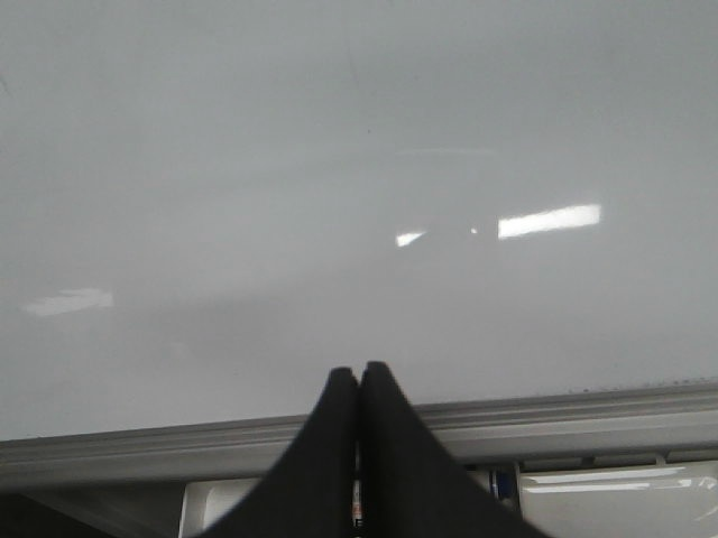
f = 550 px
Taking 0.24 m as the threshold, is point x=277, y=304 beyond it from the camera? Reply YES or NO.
NO
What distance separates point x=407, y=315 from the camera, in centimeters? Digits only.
18.6
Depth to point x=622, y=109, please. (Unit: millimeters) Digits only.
165
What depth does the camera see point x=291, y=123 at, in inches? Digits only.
7.1
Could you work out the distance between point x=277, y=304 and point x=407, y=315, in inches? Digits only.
1.8
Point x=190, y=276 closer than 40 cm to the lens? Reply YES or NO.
YES
